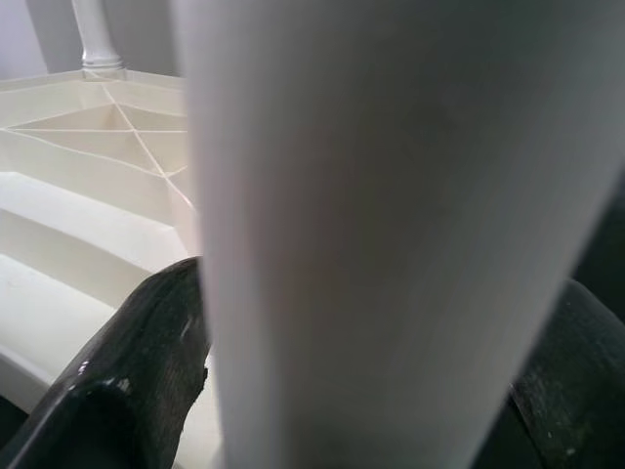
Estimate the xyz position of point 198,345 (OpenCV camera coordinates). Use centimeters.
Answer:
(-2.0, 2.1, 7.0)

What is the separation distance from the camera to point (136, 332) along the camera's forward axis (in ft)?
0.200

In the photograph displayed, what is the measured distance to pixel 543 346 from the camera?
6.6 cm

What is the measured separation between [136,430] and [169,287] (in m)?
0.022

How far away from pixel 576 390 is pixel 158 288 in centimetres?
7.0

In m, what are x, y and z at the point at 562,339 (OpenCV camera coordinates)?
(0.040, 0.018, 0.063)

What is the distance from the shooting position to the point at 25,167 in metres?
0.235

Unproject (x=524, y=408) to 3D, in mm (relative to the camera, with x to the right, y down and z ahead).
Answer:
(36, 31, 67)

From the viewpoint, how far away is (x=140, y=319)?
6.3cm

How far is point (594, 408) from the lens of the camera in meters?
0.059

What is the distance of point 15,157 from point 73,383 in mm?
247

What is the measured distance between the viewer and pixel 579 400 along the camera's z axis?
6.1 centimetres

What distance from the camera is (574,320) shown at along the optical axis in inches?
2.47

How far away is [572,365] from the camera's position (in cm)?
6.1

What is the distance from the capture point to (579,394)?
0.061m

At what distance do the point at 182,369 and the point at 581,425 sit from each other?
64mm
